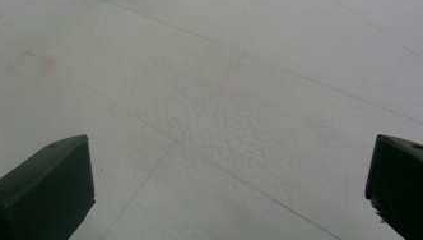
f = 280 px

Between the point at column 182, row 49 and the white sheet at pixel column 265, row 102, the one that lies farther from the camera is the point at column 182, row 49.
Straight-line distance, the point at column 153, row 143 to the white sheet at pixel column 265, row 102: 8.6 cm.
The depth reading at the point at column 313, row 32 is 23.1 cm.
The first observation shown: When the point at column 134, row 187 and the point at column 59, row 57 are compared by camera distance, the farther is the point at column 59, row 57.
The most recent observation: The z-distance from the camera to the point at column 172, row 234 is 16.5 cm.
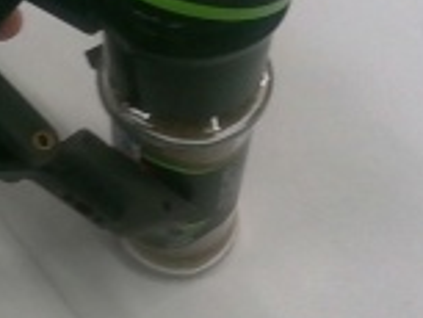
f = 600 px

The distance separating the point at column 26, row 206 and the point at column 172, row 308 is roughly 6.4 cm.
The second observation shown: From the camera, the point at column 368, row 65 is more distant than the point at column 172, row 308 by 7.0 cm.
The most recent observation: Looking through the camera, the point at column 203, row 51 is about 11.8 cm away.
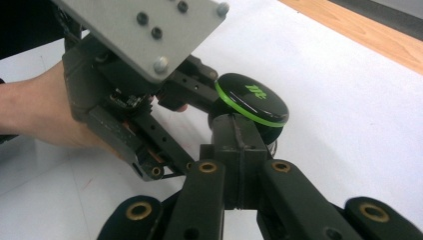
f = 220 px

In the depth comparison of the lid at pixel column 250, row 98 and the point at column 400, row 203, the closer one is the lid at pixel column 250, row 98.
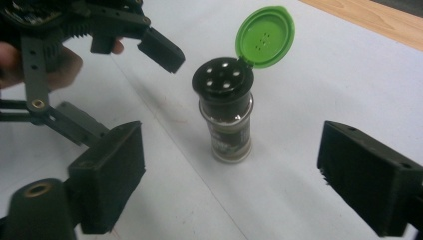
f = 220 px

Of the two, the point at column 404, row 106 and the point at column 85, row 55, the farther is the point at column 85, row 55.
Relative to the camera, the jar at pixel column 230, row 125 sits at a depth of 15.7 cm.
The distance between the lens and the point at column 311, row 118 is 23.4 cm.
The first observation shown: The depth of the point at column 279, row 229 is 16.0 cm.
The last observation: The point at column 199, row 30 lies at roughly 34.6 cm from the camera.
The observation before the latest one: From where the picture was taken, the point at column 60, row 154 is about 23.6 cm away.
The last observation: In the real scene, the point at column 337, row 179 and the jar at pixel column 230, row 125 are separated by 8.2 cm, point to point.
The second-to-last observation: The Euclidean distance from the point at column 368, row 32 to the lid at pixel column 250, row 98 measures 34.2 cm.
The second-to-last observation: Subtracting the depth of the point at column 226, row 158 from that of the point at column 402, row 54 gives 23.5 cm.
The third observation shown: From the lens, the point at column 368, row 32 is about 34.2 cm away.
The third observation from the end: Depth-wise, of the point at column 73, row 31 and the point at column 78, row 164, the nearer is the point at column 78, row 164.
